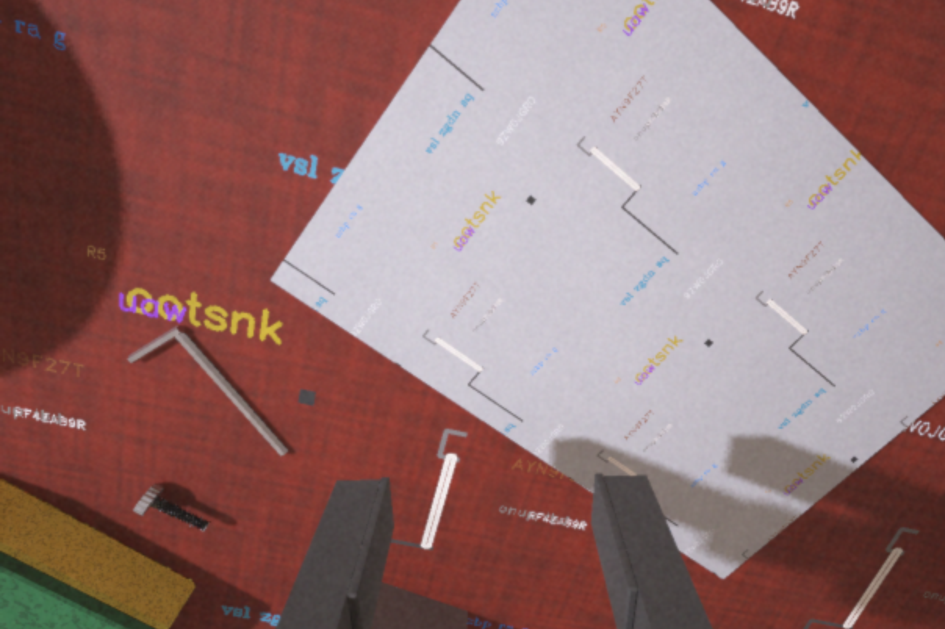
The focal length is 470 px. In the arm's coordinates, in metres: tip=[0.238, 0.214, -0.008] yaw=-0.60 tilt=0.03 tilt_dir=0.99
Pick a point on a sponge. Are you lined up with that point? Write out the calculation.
Sponge: pixel (77, 584)
Where the gripper would land: (492, 396)
Error right in the image ≈ -0.170 m
Error up in the image ≈ -0.076 m
Image right, in the arm's axes = (cos(yaw), sin(yaw)) = (cos(-0.60), sin(-0.60)) = (0.825, -0.565)
Image up, in the arm's axes = (-sin(yaw), cos(yaw)) = (0.565, 0.825)
Move = error right * image right + error up * image up = -0.170 * (0.825, -0.565) + (-0.076) * (0.565, 0.825) = (-0.183, 0.033) m
New position = tip + move = (0.238, 0.214) + (-0.183, 0.033) = (0.055, 0.247) m
Distance to move = sqrt((-0.183)^2 + 0.033^2) = 0.186 m
Lined up (within 0.02 m)? 0.186 >= 0.02, so no
